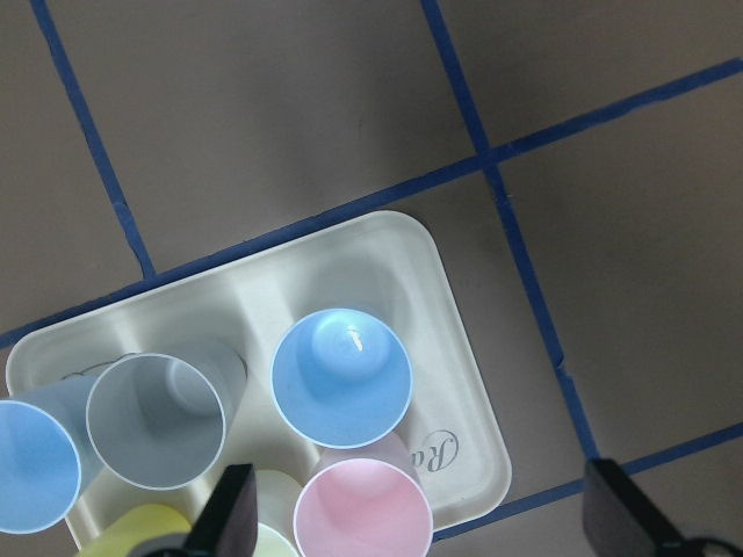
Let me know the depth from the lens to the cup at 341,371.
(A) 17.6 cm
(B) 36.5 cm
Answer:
B
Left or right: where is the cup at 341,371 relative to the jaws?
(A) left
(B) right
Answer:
A
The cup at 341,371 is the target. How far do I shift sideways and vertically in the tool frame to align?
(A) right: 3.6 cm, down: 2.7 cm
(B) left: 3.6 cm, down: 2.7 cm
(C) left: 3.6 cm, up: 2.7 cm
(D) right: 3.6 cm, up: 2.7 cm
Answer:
B
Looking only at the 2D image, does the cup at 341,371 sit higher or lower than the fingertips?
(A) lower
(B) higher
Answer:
B
